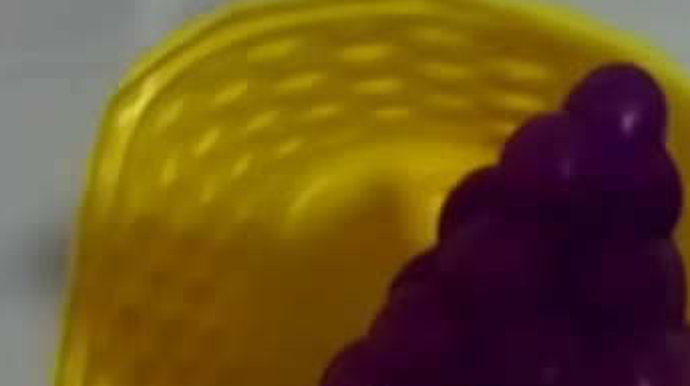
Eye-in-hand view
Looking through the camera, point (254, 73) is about 250 mm away.
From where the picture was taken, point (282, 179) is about 301 mm away.
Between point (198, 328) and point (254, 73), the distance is 91 mm.
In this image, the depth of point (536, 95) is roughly 254 mm.
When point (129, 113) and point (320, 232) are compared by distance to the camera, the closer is point (129, 113).
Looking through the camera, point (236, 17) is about 223 mm away.
